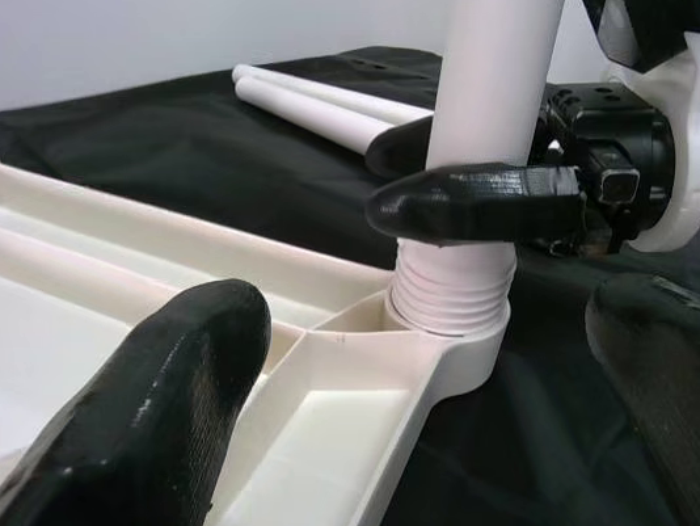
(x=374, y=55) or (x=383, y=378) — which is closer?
(x=383, y=378)

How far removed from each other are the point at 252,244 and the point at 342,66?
0.54m

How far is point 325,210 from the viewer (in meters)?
0.35

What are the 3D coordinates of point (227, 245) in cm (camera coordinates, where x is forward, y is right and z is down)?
(27.7, -6.2, -0.9)

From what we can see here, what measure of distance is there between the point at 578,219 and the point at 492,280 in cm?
4.1

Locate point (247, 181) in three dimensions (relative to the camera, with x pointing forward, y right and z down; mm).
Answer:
(386, -73, -58)

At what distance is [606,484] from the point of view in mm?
186

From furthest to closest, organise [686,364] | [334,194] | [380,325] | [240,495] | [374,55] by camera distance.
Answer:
[374,55] > [334,194] > [380,325] > [240,495] > [686,364]

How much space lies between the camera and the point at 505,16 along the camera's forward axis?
16.3 cm

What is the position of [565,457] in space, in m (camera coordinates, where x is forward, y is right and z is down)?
(0.195, 0.080, 0.072)

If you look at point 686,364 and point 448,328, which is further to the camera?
point 448,328

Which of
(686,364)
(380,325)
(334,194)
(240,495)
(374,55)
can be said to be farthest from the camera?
(374,55)

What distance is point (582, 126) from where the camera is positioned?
0.18 metres

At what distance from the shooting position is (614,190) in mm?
176

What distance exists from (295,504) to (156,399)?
12.7cm

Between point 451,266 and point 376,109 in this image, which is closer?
point 451,266

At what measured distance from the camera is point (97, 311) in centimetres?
25.8

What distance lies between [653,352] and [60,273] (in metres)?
0.27

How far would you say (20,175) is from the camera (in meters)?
0.32

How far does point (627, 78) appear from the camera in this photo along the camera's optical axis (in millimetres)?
191

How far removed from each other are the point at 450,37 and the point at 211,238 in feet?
0.52

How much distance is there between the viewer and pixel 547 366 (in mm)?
230

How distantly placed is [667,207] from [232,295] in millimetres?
167
